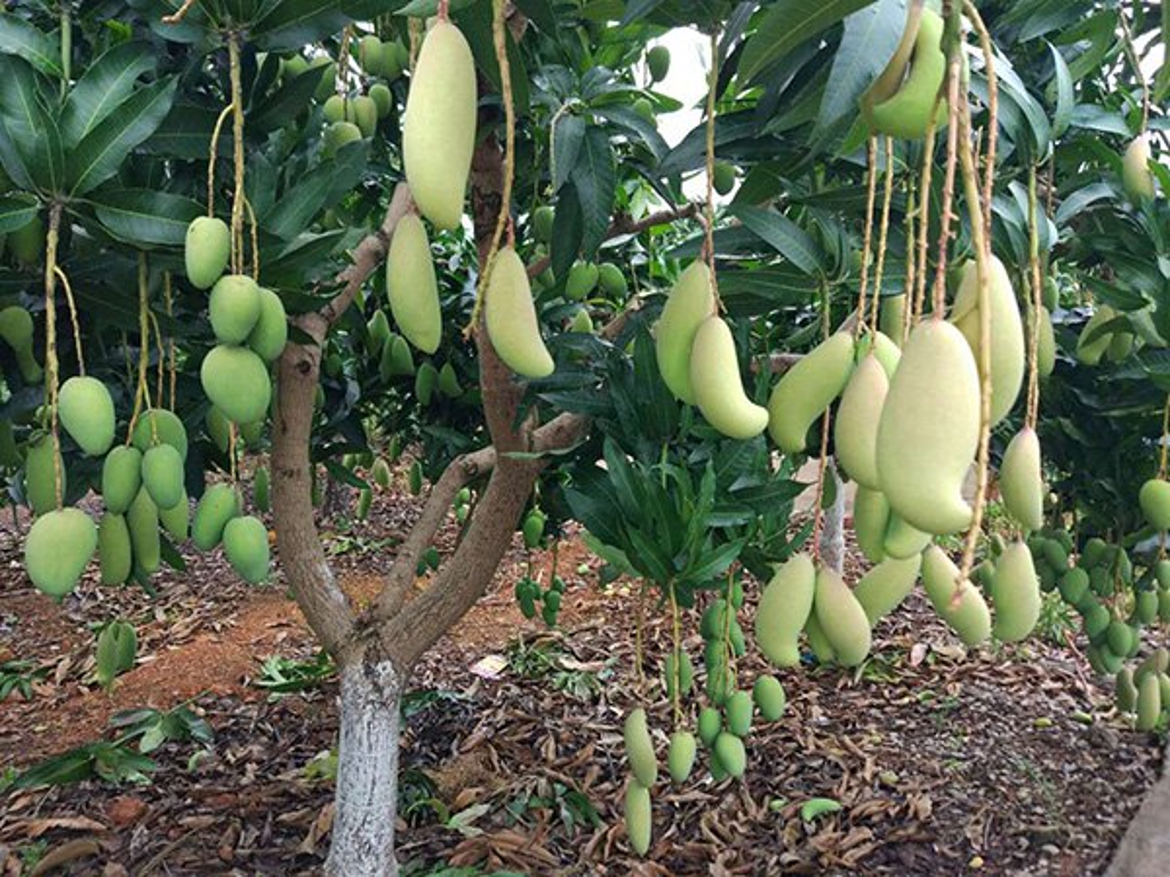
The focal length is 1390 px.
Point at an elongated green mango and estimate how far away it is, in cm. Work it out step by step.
Location: (931, 429)
Endpoints: (923, 531), (936, 320)
Size in pixels = sqrt((936 - 923)^2 + (531 - 320)^2) = 211 px
True size: about 17.3 cm
Distance = focal length * true size / size in pixels = 1390 * 17.3 / 211 = 114.0 cm
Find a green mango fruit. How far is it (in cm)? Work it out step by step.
Location: (441, 125)
Endpoints: (437, 227), (445, 22)
Size in pixels = sqrt((445 - 437)^2 + (227 - 22)^2) = 205 px
True size: about 19.2 cm
Distance = focal length * true size / size in pixels = 1390 * 19.2 / 205 = 130.2 cm
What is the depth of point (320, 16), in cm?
181.8
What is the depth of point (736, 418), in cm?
140.3
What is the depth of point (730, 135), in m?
1.899
